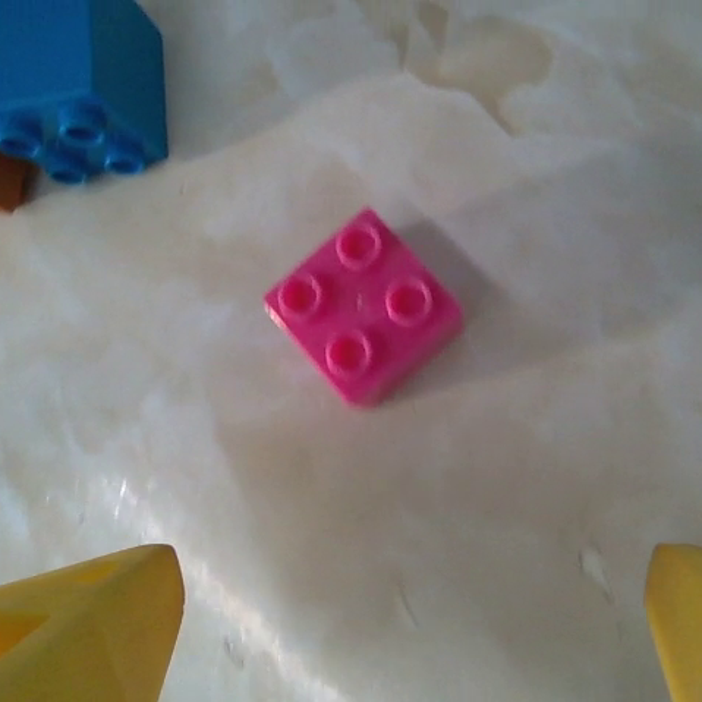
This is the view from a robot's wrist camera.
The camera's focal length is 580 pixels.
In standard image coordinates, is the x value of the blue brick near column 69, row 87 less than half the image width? yes
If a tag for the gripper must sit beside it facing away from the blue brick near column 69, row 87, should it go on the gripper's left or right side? right
